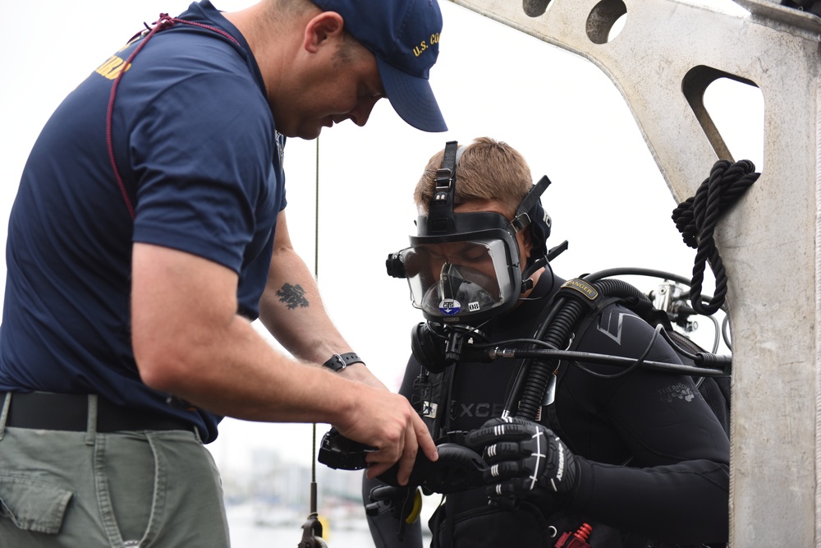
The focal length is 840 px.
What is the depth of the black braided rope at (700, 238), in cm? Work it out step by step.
Edge pixels: (739, 160), (696, 313)
True span: about 27.5 cm
Span in the image = sqrt((739 - 696)^2 + (313 - 160)^2) = 159 px
Distance from the camera = focal length * true span / span in the image = 840 * 27.5 / 159 = 145.3 cm
